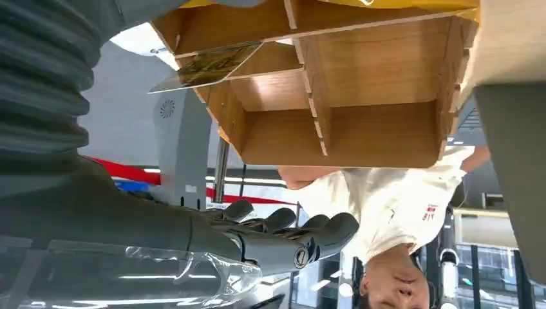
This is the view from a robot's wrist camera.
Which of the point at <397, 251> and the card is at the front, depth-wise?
The card.
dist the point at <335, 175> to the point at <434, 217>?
About 0.428 meters.
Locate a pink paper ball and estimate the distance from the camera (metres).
I can't tell, because I don't see any pink paper ball.
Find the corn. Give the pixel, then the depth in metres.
I don't see the corn anywhere in the frame.
